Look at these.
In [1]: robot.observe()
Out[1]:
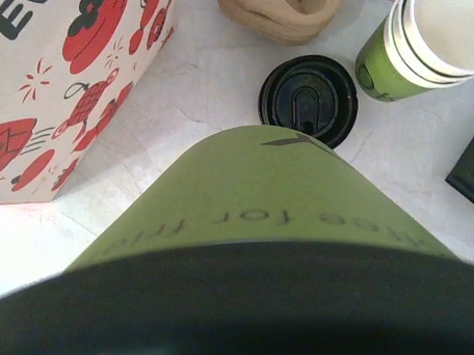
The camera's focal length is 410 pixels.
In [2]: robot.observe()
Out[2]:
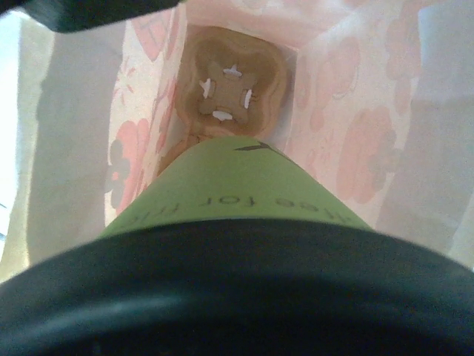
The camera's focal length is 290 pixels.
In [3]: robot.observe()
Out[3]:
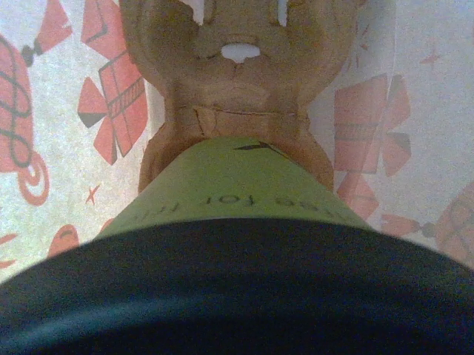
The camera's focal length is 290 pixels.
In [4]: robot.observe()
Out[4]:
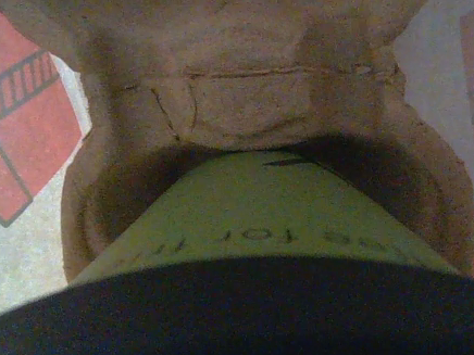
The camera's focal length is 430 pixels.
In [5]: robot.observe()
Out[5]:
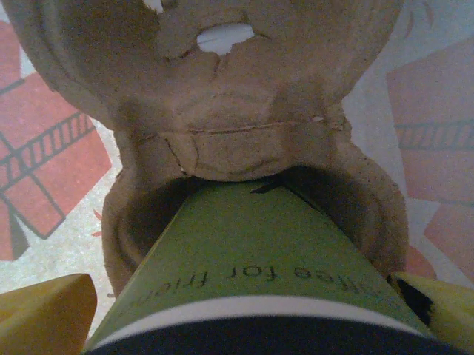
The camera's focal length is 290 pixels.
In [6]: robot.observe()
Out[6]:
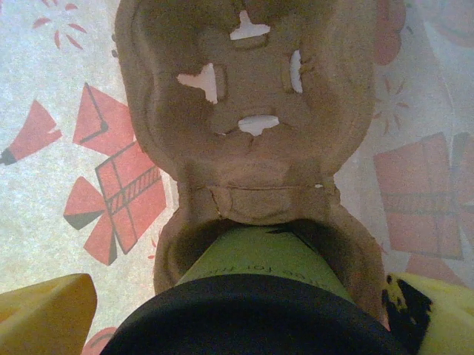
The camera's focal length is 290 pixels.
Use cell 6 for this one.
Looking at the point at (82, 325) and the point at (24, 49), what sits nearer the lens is the point at (82, 325).
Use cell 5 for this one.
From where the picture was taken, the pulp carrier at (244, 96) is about 91 mm away.
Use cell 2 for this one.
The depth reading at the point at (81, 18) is 58 mm.
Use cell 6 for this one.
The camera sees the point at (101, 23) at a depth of 190 mm.
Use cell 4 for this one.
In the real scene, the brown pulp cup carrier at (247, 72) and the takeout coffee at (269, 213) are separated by 50 mm, point to point.
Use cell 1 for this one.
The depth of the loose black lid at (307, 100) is 387 mm.
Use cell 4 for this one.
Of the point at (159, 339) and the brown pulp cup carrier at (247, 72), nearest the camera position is the point at (159, 339).
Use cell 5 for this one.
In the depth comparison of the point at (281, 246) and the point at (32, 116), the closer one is the point at (281, 246).
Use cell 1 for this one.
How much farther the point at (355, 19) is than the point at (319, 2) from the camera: 80 mm.
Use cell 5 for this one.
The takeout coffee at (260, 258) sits 58 mm from the camera.
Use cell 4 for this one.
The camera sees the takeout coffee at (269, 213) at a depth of 68 mm.
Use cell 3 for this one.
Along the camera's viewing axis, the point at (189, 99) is 131 mm out.
